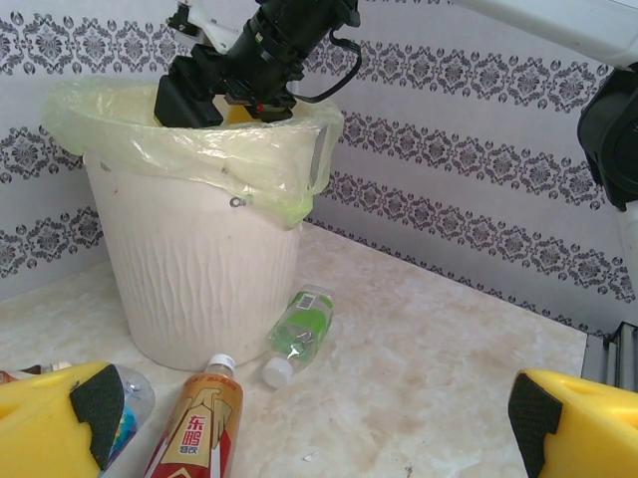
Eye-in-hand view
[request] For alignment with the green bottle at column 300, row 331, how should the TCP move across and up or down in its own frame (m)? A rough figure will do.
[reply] 0.02 meters to the left, 0.23 meters down
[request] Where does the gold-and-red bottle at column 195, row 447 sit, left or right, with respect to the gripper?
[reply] Left
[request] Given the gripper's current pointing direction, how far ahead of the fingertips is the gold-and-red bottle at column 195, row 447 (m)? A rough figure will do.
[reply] 0.15 meters
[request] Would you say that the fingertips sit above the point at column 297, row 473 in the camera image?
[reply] Yes
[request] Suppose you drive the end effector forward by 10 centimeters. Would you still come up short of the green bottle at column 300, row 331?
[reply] Yes
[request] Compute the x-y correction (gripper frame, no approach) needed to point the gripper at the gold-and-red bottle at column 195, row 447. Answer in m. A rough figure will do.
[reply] 0.10 meters to the left, 0.22 meters down
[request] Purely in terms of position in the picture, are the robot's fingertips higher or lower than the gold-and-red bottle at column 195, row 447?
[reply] Higher
